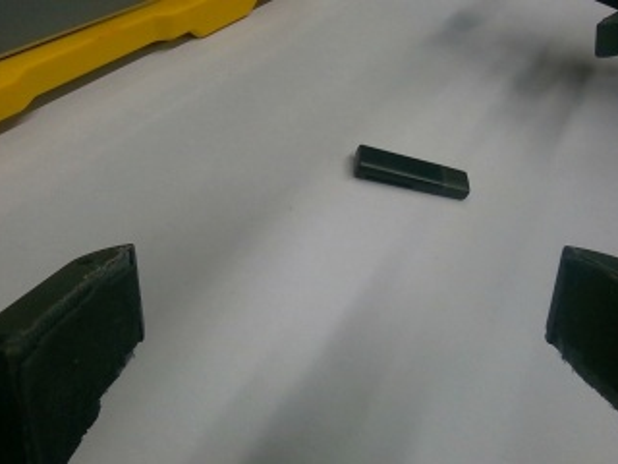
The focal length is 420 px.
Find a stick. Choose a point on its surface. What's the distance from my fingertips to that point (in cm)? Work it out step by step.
Where the fingertips would meet: at (345, 256), depth ~ 11.2 cm
Stick: at (412, 173), depth ~ 21.2 cm
Forward = object depth - fingertip depth = 21.2 - 11.2 = 10.0 cm
Right of the fingertips ~ 4.4 cm
Down from the fingertips ~ -3.6 cm
Total distance = sqrt(forward**2 + right**2 + down**2) = sqrt(10.0**2 + 4.4**2 + (-3.6)**2) = 11.5 cm
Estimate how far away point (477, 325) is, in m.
0.176
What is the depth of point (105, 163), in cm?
19.1
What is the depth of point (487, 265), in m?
0.197
